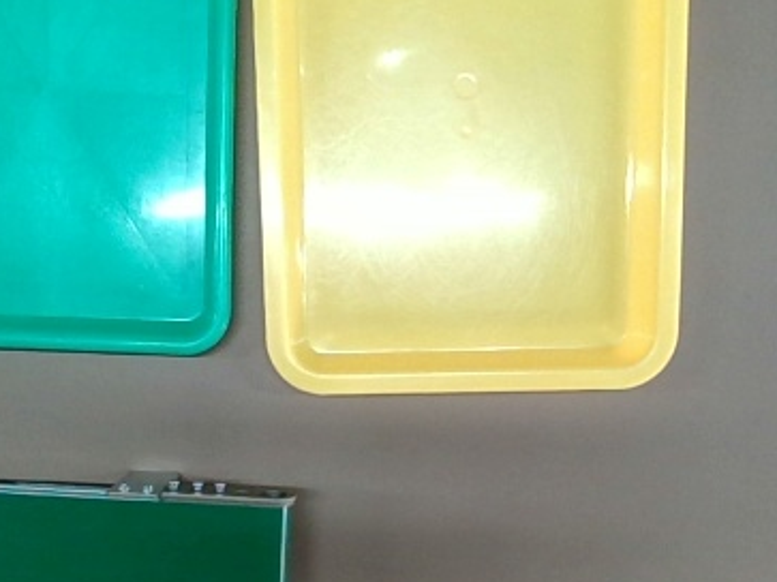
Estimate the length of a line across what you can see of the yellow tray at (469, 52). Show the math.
Physical size ≈ 26.2 cm
Opposite edges: (262, 143), (681, 143)
Size in the image = 681 - 262 = 419 px
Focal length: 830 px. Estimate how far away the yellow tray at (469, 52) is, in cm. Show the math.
Depth = focal length × physical size / size in the image = 830 × 26.2 / 419 = 51.9 cm
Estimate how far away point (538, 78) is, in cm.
53.4
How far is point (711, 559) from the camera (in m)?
0.575
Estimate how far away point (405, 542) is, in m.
0.577
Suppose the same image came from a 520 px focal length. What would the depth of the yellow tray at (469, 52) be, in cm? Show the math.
Depth = focal length × physical size / size in the image = 520 × 26.2 / 419 = 32.5 cm
